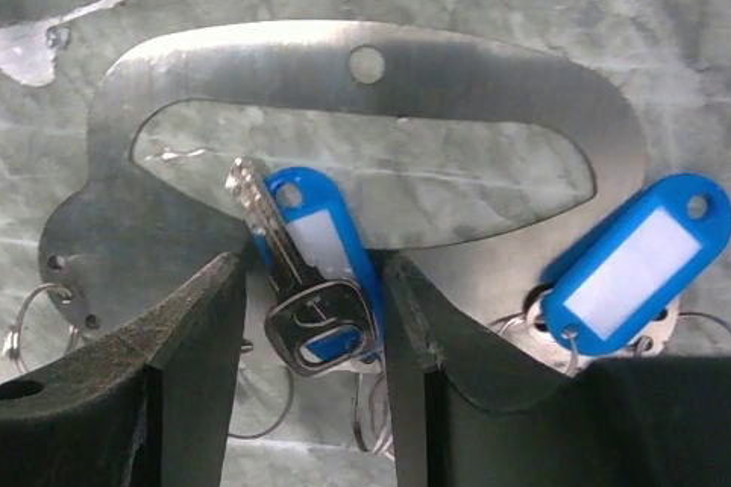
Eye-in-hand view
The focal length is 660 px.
Based on the photo, is the blue tag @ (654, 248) narrow enough to grip with fingers that open to 10 mm?
no
The blue tag doesn't move. Which way, right or left, does the key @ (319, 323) need to travel in the image to reach it?
right
Should the key go down or up in the frame in order to reach the blue tag?
up
